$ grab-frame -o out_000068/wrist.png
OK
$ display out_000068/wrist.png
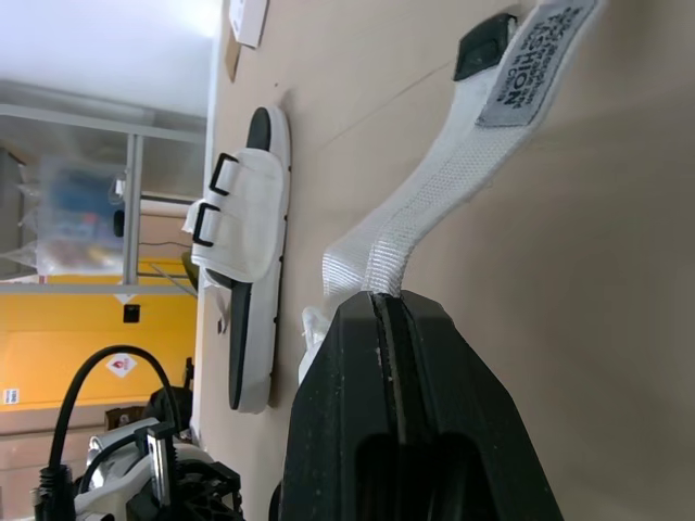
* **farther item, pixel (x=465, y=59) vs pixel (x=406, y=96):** Pixel (x=406, y=96)
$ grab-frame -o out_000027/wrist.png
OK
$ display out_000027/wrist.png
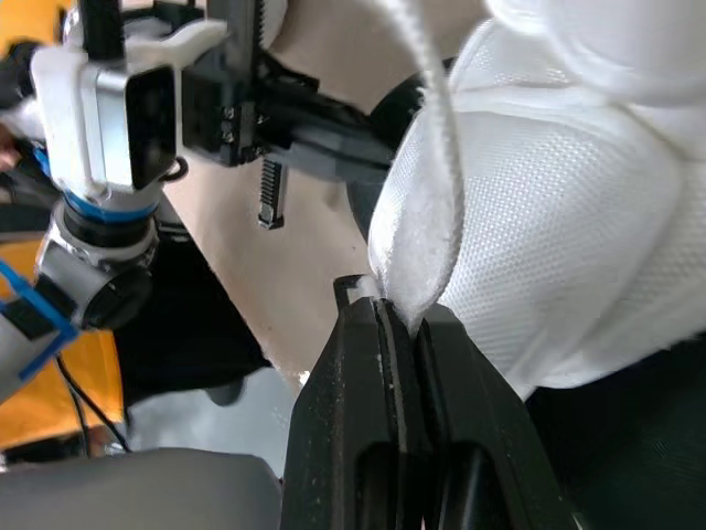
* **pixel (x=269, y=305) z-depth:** 12.2 in
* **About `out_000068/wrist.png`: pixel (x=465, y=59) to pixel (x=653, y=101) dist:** 2.2 in
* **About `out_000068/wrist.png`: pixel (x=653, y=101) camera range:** 3.8 in
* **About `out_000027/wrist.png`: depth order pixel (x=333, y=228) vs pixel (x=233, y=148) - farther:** Pixel (x=333, y=228)
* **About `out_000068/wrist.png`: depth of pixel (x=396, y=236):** 3.6 in
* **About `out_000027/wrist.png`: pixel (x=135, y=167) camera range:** 5.9 in
